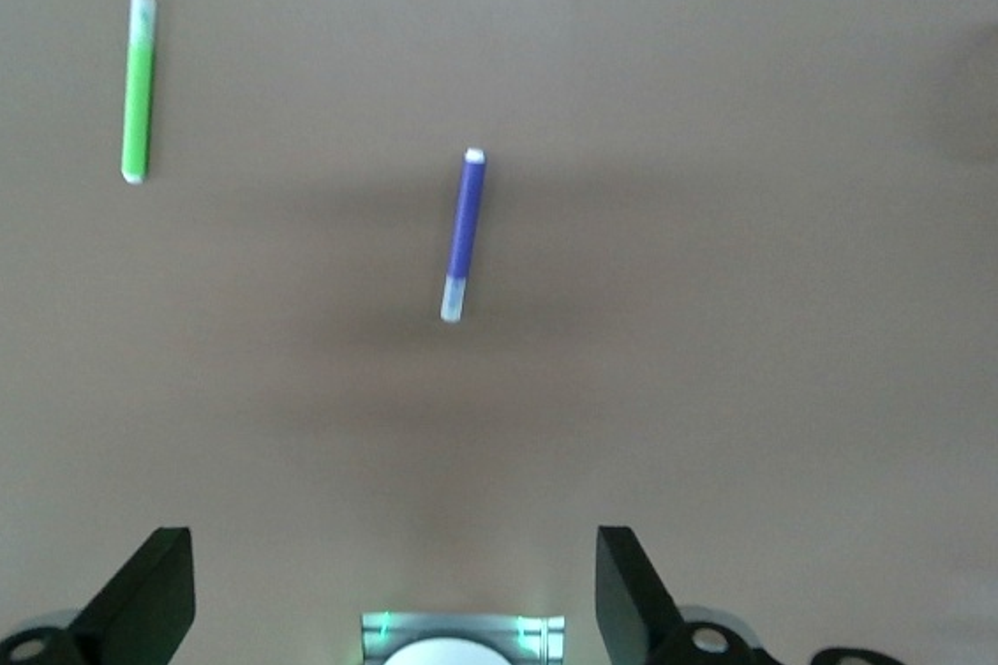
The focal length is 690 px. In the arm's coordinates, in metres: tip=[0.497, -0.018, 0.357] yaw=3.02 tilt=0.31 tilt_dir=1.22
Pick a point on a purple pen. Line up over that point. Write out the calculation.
Purple pen: at (475, 157)
Spot straight below the gripper: (457, 183)
Error right in the picture ≈ 0.013 m
Error up in the picture ≈ 0.020 m
Picture right, in the arm's axes = (cos(yaw), sin(yaw)) = (cos(3.02), sin(3.02)) = (-0.993, 0.121)
Picture up, in the arm's axes = (-sin(yaw), cos(yaw)) = (-0.121, -0.993)
Move = error right · picture right + error up · picture up = 0.013 · (-0.993, 0.121) + 0.020 · (-0.121, -0.993) = (-0.015, -0.018) m
Goal = tip + move = (0.497, -0.018) + (-0.015, -0.018) = (0.482, -0.036) m
Distance to move = √((-0.015)² + (-0.018)²) = 0.023 m
Already lined up (within 0.02 m)? 0.023 ≥ 0.02, so no
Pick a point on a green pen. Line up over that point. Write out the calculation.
Green pen: at (141, 22)
Spot straight below the gripper: (457, 183)
Error right in the picture ≈ -0.213 m
Error up in the picture ≈ 0.114 m
Picture right, in the arm's axes = (cos(yaw), sin(yaw)) = (cos(3.02), sin(3.02)) = (-0.993, 0.121)
Picture up, in the arm's axes = (-sin(yaw), cos(yaw)) = (-0.121, -0.993)
Move = error right · picture right + error up · picture up = -0.213 · (-0.993, 0.121) + 0.114 · (-0.121, -0.993) = (0.198, -0.139) m
Goal = tip + move = (0.497, -0.018) + (0.198, -0.139) = (0.695, -0.157) m
Distance to move = √(0.198² + (-0.139)²) = 0.242 m
Already lined up (within 0.02 m)? 0.242 ≥ 0.02, so no
